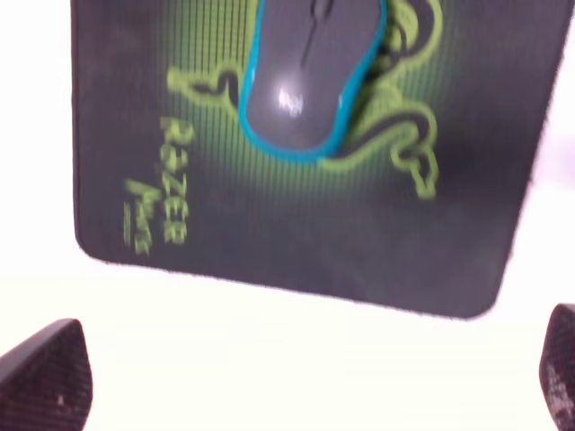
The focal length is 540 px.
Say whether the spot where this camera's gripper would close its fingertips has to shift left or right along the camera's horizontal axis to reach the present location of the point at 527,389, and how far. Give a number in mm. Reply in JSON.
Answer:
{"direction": "right", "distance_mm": 40}

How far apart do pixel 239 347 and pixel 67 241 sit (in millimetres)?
122

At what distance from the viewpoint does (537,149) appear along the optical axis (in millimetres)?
277

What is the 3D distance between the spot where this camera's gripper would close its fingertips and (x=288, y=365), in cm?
22.1

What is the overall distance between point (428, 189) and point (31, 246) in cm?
23.7

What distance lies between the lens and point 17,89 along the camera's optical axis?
0.30 metres

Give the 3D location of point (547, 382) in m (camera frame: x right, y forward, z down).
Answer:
(0.046, 0.099, 0.029)

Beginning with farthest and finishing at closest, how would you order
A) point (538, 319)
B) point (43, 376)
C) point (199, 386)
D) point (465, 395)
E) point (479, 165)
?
point (199, 386), point (465, 395), point (538, 319), point (479, 165), point (43, 376)

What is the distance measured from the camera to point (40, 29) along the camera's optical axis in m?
0.29

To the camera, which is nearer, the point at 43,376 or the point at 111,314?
the point at 43,376

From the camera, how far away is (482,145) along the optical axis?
279 mm

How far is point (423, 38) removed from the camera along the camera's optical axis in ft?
0.88

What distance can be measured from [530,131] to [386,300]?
4.63 inches

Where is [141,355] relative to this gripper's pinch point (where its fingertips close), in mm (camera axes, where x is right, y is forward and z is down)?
(-35, -8, -1)

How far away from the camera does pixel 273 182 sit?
300mm

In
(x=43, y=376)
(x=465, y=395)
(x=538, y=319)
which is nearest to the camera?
(x=43, y=376)

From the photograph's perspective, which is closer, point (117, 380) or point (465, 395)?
point (117, 380)

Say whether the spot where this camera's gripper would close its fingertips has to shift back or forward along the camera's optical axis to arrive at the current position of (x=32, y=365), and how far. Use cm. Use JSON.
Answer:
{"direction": "back", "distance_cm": 3.4}

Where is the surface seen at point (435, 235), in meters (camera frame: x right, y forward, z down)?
(0.078, 0.297, 0.009)

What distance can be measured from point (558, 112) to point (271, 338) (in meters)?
0.20

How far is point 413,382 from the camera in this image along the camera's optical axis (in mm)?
328

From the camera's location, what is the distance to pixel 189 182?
307 millimetres

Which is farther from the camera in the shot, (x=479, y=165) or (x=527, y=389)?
(x=479, y=165)

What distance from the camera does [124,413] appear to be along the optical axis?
0.347 feet

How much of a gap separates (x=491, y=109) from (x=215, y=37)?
144 millimetres

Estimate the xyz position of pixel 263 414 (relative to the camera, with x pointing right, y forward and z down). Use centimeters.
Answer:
(-1.8, 35.1, 12.5)

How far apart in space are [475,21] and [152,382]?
0.28m
